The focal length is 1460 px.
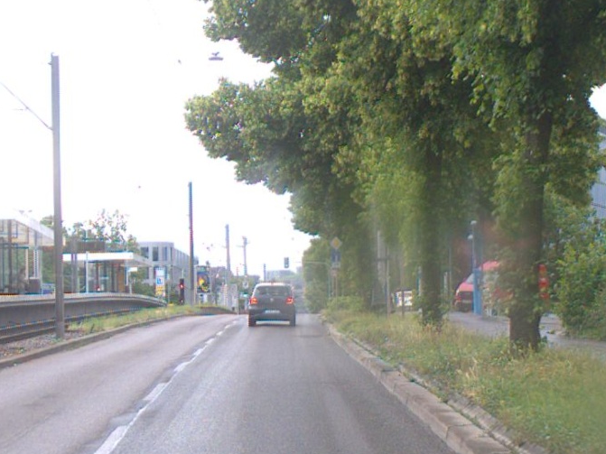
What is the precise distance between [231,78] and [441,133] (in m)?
22.6

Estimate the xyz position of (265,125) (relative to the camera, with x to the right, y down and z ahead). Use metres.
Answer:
(-1.26, -3.32, 49.76)

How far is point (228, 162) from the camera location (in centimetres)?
5109

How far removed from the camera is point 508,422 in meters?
13.0

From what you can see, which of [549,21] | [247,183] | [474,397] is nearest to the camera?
[474,397]

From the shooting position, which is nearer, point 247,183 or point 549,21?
point 549,21

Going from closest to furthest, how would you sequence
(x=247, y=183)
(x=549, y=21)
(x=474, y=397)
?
1. (x=474, y=397)
2. (x=549, y=21)
3. (x=247, y=183)

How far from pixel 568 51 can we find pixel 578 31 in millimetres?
358

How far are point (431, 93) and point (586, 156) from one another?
320 cm

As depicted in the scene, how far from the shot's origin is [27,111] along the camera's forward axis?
1578 inches

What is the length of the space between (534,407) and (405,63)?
15126 mm

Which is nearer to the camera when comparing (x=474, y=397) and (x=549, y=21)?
(x=474, y=397)

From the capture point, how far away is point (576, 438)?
1083cm

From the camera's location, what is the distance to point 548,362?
59.1 ft

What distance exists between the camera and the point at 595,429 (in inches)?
444

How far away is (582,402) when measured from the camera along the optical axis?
13909mm

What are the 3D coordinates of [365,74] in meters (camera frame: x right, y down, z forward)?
(1.31, -3.02, 30.52)

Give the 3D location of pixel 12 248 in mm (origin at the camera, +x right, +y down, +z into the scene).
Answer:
(-13525, 950, 67869)

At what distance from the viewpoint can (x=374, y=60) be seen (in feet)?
94.2

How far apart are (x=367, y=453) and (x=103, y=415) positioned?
500cm

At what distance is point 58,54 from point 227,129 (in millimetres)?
11590

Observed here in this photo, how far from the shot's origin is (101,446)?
1379cm
